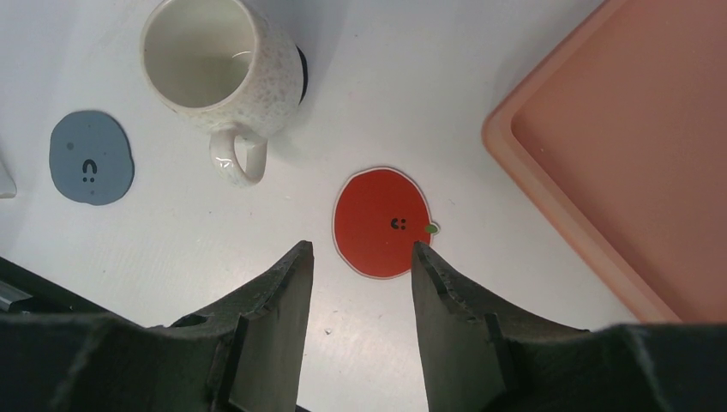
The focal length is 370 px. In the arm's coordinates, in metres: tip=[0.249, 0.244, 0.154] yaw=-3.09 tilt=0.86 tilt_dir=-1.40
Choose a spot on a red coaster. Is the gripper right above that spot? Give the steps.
Red coaster: at (382, 218)
Spot straight below the gripper: (390, 220)
Error right in the image ≈ -0.006 m
Error up in the image ≈ 0.001 m
Image right, in the arm's axes = (cos(yaw), sin(yaw)) = (cos(-3.09), sin(-3.09)) = (-0.999, -0.052)
Image up, in the arm's axes = (-sin(yaw), cos(yaw)) = (0.052, -0.999)
Move = error right × image right + error up × image up = -0.006 × (-0.999, -0.052) + 0.001 × (0.052, -0.999) = (0.006, -0.001) m
Goal = tip + move = (0.249, 0.244) + (0.006, -0.001) = (0.255, 0.243) m
Length of the move = √(0.006² + (-0.001)²) = 0.006 m
Lined up (within 0.02 m)? 0.006 < 0.02, so yes
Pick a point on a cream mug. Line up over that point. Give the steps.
Cream mug: at (223, 62)
Spot straight below the gripper: (390, 220)
Error right in the image ≈ -0.133 m
Error up in the image ≈ 0.126 m
Image right, in the arm's axes = (cos(yaw), sin(yaw)) = (cos(-3.09), sin(-3.09)) = (-0.999, -0.052)
Image up, in the arm's axes = (-sin(yaw), cos(yaw)) = (0.052, -0.999)
Move = error right × image right + error up × image up = -0.133 × (-0.999, -0.052) + 0.126 × (0.052, -0.999) = (0.139, -0.119) m
Goal = tip + move = (0.249, 0.244) + (0.139, -0.119) = (0.388, 0.125) m
Length of the move = √(0.139² + (-0.119)²) = 0.183 m
Lined up already (within 0.02 m)? 0.183 ≥ 0.02, so no
